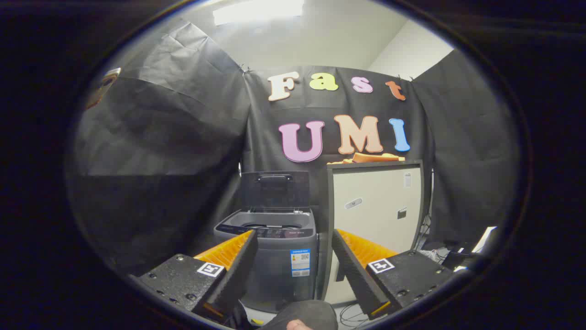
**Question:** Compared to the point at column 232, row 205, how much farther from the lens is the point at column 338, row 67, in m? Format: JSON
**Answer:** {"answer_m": 0.194}

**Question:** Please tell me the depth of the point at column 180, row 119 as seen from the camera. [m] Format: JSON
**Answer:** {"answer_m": 0.400}

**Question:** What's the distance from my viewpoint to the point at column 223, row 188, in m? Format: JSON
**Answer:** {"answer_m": 0.740}

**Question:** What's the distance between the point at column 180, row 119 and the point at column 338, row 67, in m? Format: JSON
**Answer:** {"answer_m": 1.280}

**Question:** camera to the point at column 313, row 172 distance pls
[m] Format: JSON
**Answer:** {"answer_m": 0.936}

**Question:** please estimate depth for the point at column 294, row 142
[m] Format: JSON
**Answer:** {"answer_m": 0.953}

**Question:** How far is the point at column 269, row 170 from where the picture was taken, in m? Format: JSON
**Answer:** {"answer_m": 0.949}

